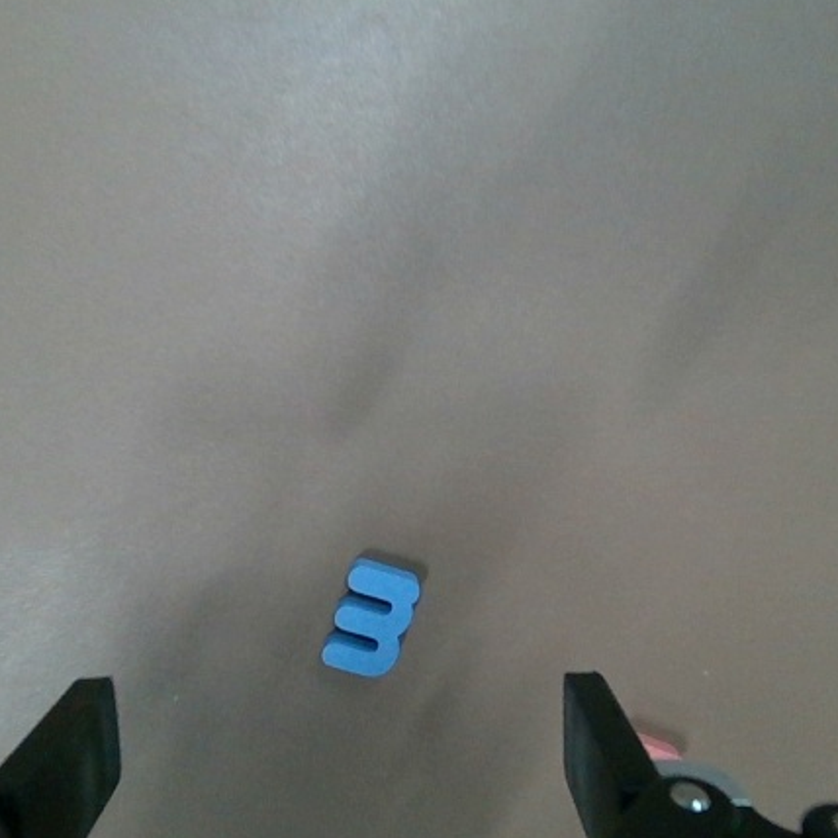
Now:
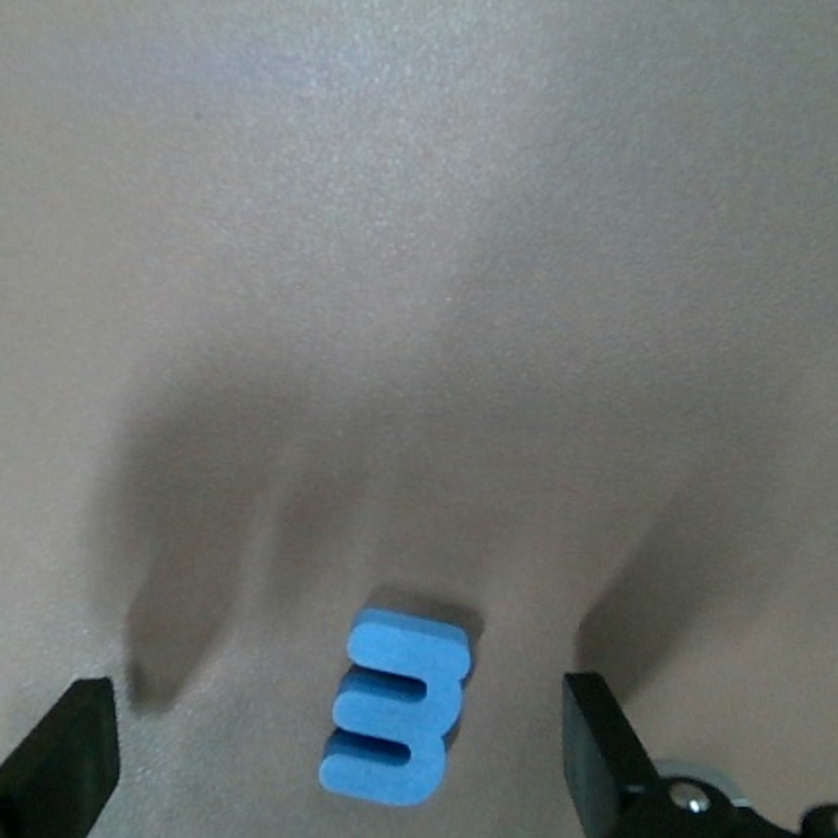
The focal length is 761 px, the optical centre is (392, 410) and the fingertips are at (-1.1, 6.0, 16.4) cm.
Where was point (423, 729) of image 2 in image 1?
[387, 631]
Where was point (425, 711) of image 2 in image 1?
[390, 620]
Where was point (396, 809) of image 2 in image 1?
[366, 678]
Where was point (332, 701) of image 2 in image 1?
[333, 611]
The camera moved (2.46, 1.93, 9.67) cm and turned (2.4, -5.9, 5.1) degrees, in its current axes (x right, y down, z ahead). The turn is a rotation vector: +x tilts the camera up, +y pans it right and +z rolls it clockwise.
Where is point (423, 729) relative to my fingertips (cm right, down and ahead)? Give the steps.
Match in image 1: (387, 631)
Lens distortion: small
Corrected for the turn = (387, 631) rotated by (-2.4, 5.9, -5.1) degrees = (488, 663)
Parallax in y = 663 − 729 = -66 px
Pixels from centre = 663 − 410 = 253 px
Depth = (focal length × move down − pixels from centre × move ahead) ÷ parallax = (761 × 1.93 − 253 × 9.67) ÷ (-66) = (1468.73 − 2446.51) ÷ (-66) = -977.78 ÷ (-66) = 14.8 cm
Right of the camera = (x − centre x) × depth ÷ focal length = (423 − 392) × 14.8 ÷ 761 = 0.6 cm
Down from the camera = (y − centre y) × depth ÷ focal length = (729 − 410) × 14.8 ÷ 761 = 6.2 cm
From the fingertips = (right, down, depth) − fingertips = (0.6, 6.2, 14.8) − (-1.1, 6.0, 16.4) = (1.7, 0.2, -1.6) cm
Between the fingers? yes
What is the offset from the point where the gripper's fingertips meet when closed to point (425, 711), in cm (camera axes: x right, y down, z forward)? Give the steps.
Match in image 1: (390, 620)
Lens distortion: small
Corrected for the turn = (390, 620) rotated by (-2.4, 5.9, -5.1) degrees = (490, 652)
Parallax in x = 490 − 425 = 65 px
Pixels from centre = 490 − 392 = 98 px
Depth = (focal length × move right − pixels from centre × move ahead) ÷ parallax = (761 × 2.46 − 98 × 9.67) ÷ 65 = (1872.06 − 947.66) ÷ 65 = 924.4 ÷ 65 = 14.2 cm
Right of the camera = (x − centre x) × depth ÷ focal length = (425 − 392) × 14.2 ÷ 761 = 0.6 cm
Down from the camera = (y − centre y) × depth ÷ focal length = (711 − 410) × 14.2 ÷ 761 = 5.6 cm
From the fingertips = (right, down, depth) − fingertips = (0.6, 5.6, 14.2) − (-1.1, 6.0, 16.4) = (1.7, -0.4, -2.2) cm
Between the fingers? yes
